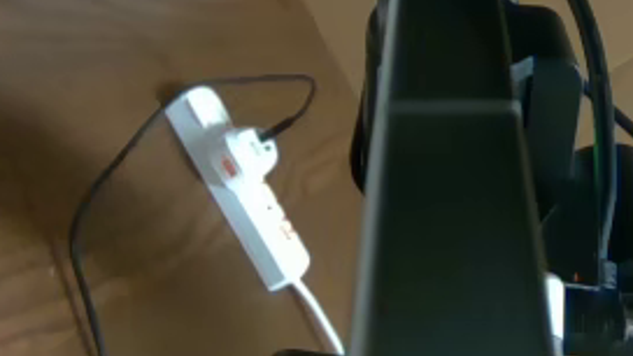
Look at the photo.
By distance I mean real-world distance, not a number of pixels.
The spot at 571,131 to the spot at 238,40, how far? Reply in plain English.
About 73.4cm apart.
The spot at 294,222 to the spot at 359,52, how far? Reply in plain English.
About 38.0cm apart.
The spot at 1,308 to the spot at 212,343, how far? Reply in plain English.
About 18.3cm apart.
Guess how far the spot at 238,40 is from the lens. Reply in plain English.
That's 93.9cm.
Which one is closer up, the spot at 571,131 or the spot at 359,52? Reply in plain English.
The spot at 571,131, I think.
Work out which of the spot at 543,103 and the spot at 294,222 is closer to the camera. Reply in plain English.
The closer one is the spot at 543,103.
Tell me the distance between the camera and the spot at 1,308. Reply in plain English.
Its depth is about 52.4cm.
